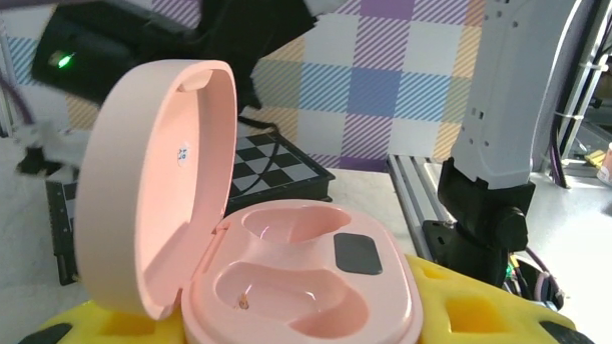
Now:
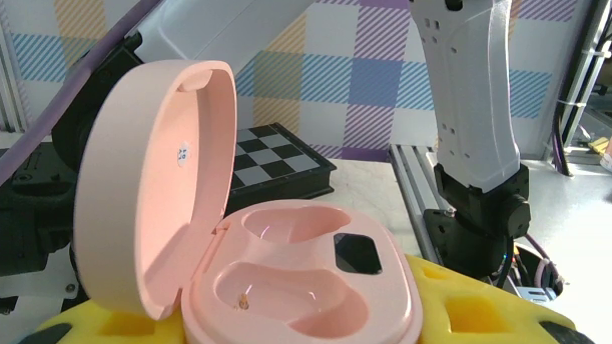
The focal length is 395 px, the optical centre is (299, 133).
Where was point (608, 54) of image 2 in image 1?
[605, 67]
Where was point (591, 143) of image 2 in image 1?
[587, 156]
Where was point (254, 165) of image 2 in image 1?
[252, 173]
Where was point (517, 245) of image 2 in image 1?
[517, 258]
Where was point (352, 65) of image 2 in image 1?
[351, 74]
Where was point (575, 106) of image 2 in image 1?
[572, 118]
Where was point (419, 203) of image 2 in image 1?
[417, 214]
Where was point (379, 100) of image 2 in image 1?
[377, 110]
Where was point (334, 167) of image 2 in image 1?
[332, 177]
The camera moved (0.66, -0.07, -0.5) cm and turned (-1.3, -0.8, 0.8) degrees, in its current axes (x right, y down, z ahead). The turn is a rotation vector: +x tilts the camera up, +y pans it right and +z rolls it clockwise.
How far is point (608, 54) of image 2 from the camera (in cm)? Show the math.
In image 1: (605, 67)
Lens distortion: small
Corrected for the turn = (605, 67) rotated by (1.3, 0.8, -0.8) degrees = (614, 53)
Disparity in x = 614 - 608 = 6 px, too small to triangulate
Depth ~ 63.6 cm
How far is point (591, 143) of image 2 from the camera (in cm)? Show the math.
In image 1: (587, 156)
Lens distortion: small
Corrected for the turn = (587, 156) rotated by (1.3, 0.8, -0.8) degrees = (595, 143)
Disparity in x = 595 - 591 = 4 px, too small to triangulate
Depth ~ 79.8 cm
